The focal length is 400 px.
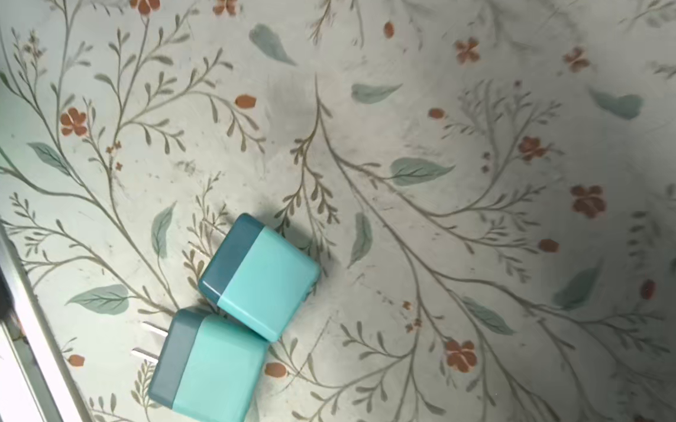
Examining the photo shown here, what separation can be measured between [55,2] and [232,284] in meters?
0.190

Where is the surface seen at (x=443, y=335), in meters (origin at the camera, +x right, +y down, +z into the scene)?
(0.051, 0.058, 0.203)

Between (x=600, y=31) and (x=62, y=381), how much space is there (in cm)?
32.9

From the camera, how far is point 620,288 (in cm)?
21.2

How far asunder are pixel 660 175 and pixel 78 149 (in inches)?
11.95

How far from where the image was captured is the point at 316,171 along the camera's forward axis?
0.697ft

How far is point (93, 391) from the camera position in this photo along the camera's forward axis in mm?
188

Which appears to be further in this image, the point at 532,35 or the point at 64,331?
the point at 532,35

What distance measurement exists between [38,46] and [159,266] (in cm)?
14.0

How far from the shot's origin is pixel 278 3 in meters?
0.226

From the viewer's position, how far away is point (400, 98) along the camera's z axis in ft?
0.725

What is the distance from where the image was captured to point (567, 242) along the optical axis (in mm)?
214

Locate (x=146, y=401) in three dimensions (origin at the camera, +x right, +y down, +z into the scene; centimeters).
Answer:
(-9.9, 9.1, 18.9)

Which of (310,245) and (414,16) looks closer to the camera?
(310,245)

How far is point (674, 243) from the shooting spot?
216 mm

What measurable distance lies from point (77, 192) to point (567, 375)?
0.874 ft

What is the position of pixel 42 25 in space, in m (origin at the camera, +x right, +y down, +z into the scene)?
(-0.171, -0.100, 0.217)

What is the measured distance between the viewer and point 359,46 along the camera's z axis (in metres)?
0.224

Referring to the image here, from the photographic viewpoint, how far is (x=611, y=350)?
20.7cm

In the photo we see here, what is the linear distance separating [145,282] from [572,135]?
0.761 feet

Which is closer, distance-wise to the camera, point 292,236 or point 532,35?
point 292,236
